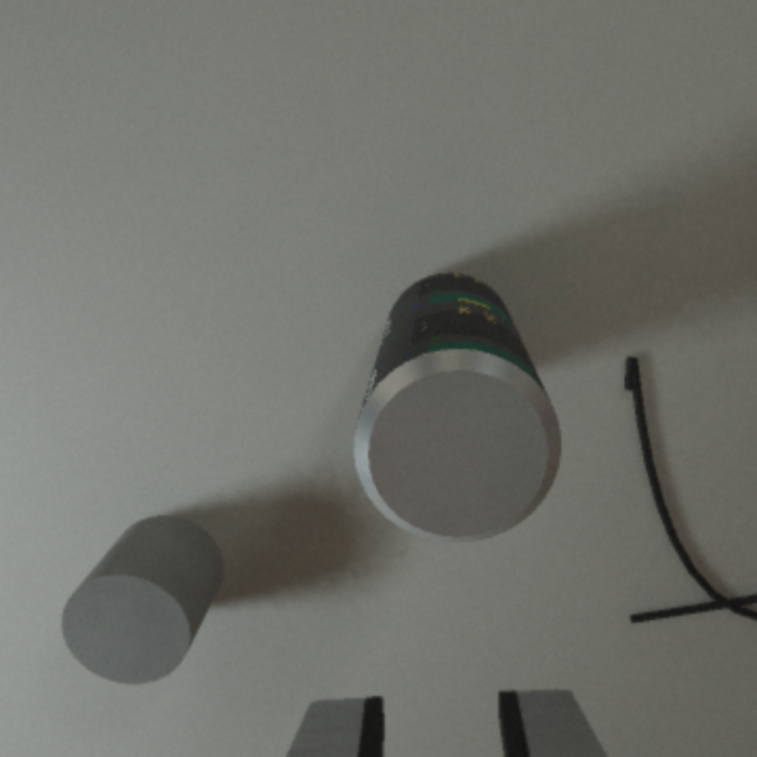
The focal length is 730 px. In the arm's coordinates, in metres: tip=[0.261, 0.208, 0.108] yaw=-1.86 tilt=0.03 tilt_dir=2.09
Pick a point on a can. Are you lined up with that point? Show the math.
Can: pixel (455, 417)
Going straight down, the gripper lands at: (439, 436)
Offset right in the picture: about 0.005 m
Offset up in the picture: about 0.005 m
Picture right, in the arm's axes = (cos(yaw), sin(yaw)) = (cos(-1.86), sin(-1.86)) = (-0.285, -0.958)
Picture up, in the arm's axes = (-sin(yaw), cos(yaw)) = (0.958, -0.285)
Move = offset right * picture right + offset up * picture up = 0.005 * (-0.285, -0.958) + 0.005 * (0.958, -0.285) = (0.003, -0.006) m
New position = tip + move = (0.261, 0.208) + (0.003, -0.006) = (0.264, 0.202) m
Length of the move = sqrt(0.003^2 + (-0.006)^2) = 0.007 m
Lined up (within 0.02 m)? 0.007 < 0.02, so yes
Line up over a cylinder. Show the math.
Cylinder: pixel (144, 600)
Going straight down, the gripper lands at: (439, 436)
Offset right in the picture: about -0.120 m
Offset up in the picture: about -0.098 m
Picture right, in the arm's axes = (cos(yaw), sin(yaw)) = (cos(-1.86), sin(-1.86)) = (-0.285, -0.958)
Picture up, in the arm's axes = (-sin(yaw), cos(yaw)) = (0.958, -0.285)
Move = offset right * picture right + offset up * picture up = -0.120 * (-0.285, -0.958) + (-0.098) * (0.958, -0.285) = (-0.060, 0.143) m
New position = tip + move = (0.261, 0.208) + (-0.060, 0.143) = (0.201, 0.351) m
Length of the move = sqrt((-0.060)^2 + 0.143^2) = 0.155 m
Lined up already (within 0.02 m)? 0.155 >= 0.02, so no
